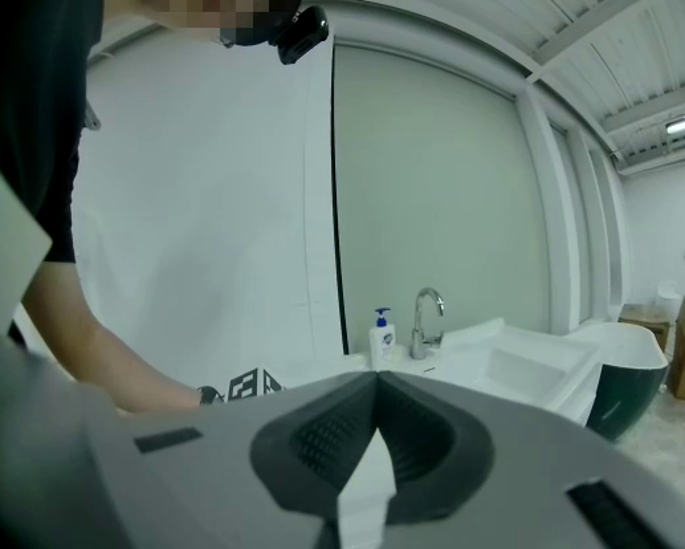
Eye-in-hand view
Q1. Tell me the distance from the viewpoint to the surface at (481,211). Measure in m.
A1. 0.959 metres.

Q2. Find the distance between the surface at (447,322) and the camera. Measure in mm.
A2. 908 millimetres.

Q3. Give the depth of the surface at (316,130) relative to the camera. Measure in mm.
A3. 661 millimetres.

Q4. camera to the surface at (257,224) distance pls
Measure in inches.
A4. 25.1 inches.

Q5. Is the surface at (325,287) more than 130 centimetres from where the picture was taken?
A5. No.

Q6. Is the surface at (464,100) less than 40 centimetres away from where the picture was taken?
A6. No.

